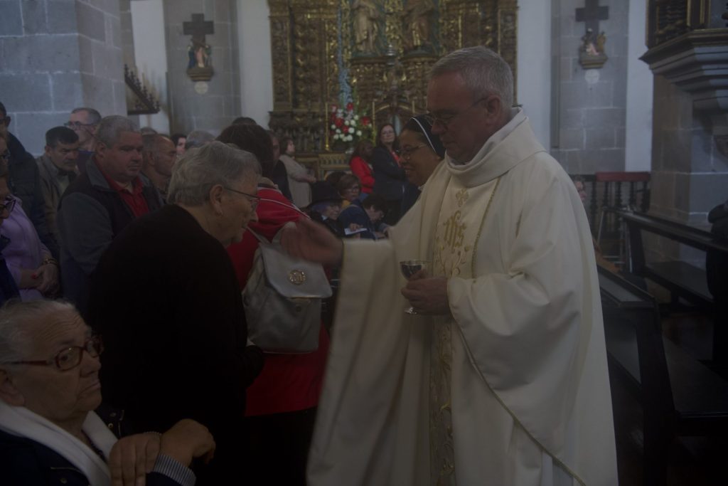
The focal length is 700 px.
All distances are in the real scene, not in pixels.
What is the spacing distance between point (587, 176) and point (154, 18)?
25.2 ft

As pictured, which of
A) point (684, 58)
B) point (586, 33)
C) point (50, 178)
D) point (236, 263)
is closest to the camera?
point (236, 263)

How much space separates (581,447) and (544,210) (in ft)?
2.45

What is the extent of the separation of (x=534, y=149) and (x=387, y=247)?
26.0 inches

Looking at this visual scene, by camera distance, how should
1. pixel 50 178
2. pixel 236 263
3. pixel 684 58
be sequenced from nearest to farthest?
pixel 236 263
pixel 50 178
pixel 684 58

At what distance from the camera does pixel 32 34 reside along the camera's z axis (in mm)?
5125

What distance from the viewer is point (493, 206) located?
2.21 meters

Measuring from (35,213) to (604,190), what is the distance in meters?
8.61

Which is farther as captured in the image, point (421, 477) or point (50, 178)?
point (50, 178)

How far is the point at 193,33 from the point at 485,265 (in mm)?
10500

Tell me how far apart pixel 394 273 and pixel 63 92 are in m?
3.79

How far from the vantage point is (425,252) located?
255 cm

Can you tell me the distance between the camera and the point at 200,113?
11.7 m

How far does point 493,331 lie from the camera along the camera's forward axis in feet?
6.59

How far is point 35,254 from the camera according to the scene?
349cm

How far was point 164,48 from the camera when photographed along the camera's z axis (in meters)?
12.0

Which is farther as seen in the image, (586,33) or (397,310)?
(586,33)

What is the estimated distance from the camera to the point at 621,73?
10945 mm

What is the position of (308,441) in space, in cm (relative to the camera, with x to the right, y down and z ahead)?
(-22, 77, 271)

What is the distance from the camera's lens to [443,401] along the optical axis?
2408 mm

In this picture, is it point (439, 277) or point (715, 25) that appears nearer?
point (439, 277)

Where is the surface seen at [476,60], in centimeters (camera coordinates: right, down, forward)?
(35, -56, 214)

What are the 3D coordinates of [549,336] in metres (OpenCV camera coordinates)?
(0.53, 0.27, 1.99)
